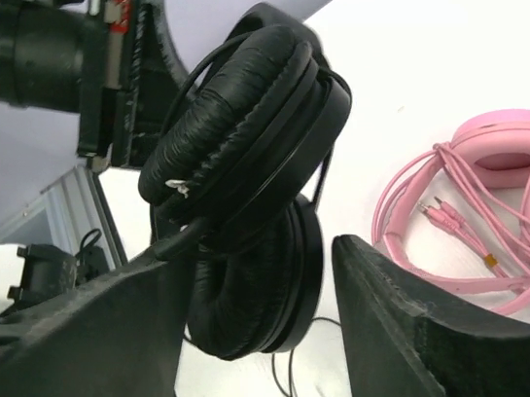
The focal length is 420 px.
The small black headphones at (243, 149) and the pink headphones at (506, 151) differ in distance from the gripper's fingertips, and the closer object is the small black headphones.
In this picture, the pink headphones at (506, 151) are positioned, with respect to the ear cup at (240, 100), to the right.
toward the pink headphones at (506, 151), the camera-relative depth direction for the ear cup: farther
